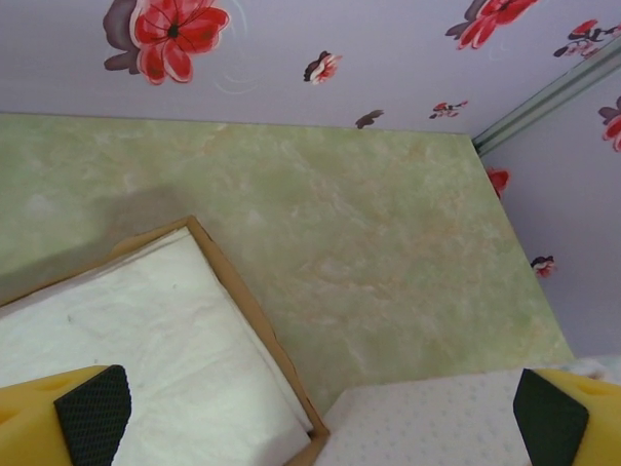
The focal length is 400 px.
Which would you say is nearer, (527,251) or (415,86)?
(415,86)

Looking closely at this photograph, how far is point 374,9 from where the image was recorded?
0.363 metres

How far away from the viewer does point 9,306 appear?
0.263 meters

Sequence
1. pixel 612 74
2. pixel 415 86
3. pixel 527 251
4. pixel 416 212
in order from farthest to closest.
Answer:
pixel 527 251
pixel 612 74
pixel 416 212
pixel 415 86

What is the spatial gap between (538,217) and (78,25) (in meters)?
0.712

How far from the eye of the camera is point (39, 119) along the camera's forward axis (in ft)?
1.133

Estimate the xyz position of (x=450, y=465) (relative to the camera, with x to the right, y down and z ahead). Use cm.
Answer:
(7.4, 12.2, 20.9)

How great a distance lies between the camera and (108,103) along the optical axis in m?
0.362

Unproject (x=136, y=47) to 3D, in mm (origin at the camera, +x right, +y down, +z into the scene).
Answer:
(-137, -146, 318)

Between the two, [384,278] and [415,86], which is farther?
[415,86]

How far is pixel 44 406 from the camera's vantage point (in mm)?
71

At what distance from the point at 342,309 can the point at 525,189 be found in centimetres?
47.9

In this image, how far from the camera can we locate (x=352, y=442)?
28.5 cm

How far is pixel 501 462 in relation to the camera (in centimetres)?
18.9

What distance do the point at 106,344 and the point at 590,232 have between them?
69.7 cm

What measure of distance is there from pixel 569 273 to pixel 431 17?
0.505 meters

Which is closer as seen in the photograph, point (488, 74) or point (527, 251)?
point (488, 74)

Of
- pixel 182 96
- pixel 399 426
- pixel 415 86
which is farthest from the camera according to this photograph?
pixel 415 86

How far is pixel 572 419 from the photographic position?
72mm

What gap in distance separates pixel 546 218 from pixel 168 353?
656mm

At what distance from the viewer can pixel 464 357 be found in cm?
49.0

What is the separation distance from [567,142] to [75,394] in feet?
2.488

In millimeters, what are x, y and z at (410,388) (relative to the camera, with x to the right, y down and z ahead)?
(76, 119, 305)
